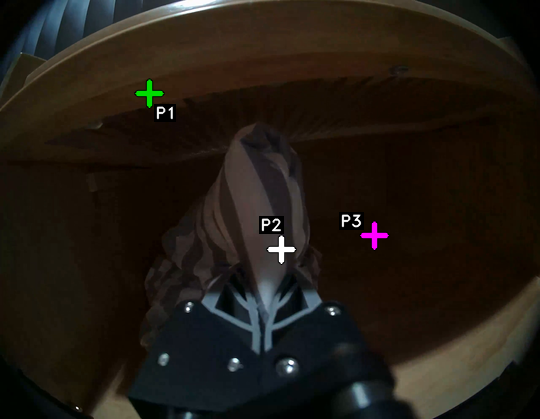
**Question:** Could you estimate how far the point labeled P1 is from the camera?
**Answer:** around 6.1 centimeters

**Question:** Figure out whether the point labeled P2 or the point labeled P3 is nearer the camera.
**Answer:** the point labeled P2

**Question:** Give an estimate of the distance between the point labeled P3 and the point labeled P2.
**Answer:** around 23.4 centimeters

